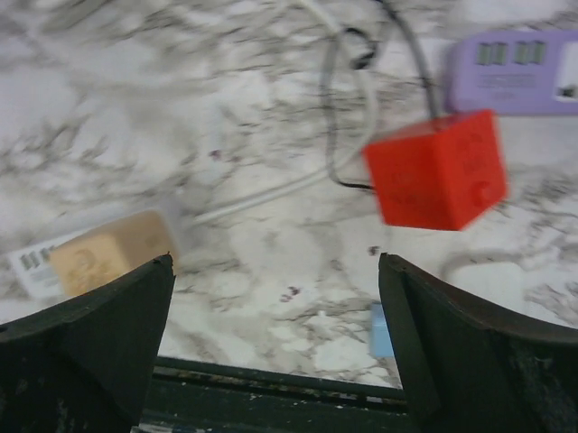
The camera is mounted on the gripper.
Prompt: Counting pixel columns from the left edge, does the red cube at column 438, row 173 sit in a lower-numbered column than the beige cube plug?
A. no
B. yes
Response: A. no

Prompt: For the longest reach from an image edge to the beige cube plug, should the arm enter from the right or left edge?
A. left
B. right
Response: B. right

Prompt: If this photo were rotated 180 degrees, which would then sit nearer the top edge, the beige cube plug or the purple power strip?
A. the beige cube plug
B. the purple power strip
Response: A. the beige cube plug

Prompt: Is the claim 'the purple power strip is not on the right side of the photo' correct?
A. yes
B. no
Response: B. no

